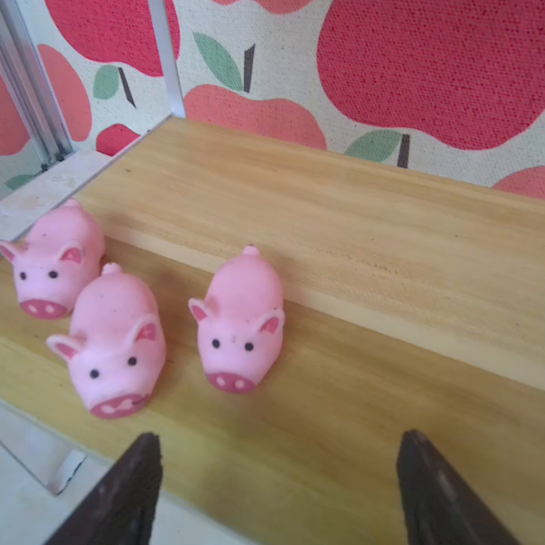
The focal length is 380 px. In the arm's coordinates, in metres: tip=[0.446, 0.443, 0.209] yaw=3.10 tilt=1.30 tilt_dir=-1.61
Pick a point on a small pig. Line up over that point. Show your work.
Small pig: at (238, 314)
Spot straight below the gripper: (275, 492)
Offset right in the image ~ -0.013 m
Offset up in the image ~ 0.043 m
Image right, in the arm's axes = (cos(yaw), sin(yaw)) = (cos(3.10), sin(3.10)) = (-0.999, 0.042)
Image up, in the arm's axes = (-sin(yaw), cos(yaw)) = (-0.042, -0.999)
Move = offset right * image right + offset up * image up = -0.013 * (-0.999, 0.042) + 0.043 * (-0.042, -0.999) = (0.011, -0.044) m
Goal = tip + move = (0.446, 0.443) + (0.011, -0.044) = (0.457, 0.399) m
Distance to move = sqrt(0.011**2 + (-0.044)**2) = 0.045 m
Lined up before moving (within 0.02 m)? 0.045 >= 0.02, so no
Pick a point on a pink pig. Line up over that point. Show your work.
Pink pig: at (111, 349)
Spot straight below the gripper: (275, 492)
Offset right in the image ~ -0.053 m
Offset up in the image ~ 0.031 m
Image right, in the arm's axes = (cos(yaw), sin(yaw)) = (cos(3.10), sin(3.10)) = (-0.999, 0.042)
Image up, in the arm's axes = (-sin(yaw), cos(yaw)) = (-0.042, -0.999)
Move = offset right * image right + offset up * image up = -0.053 * (-0.999, 0.042) + 0.031 * (-0.042, -0.999) = (0.052, -0.033) m
Goal = tip + move = (0.446, 0.443) + (0.052, -0.033) = (0.498, 0.410) m
Distance to move = sqrt(0.052**2 + (-0.033)**2) = 0.062 m
Lined up before moving (within 0.02 m)? 0.062 >= 0.02, so no
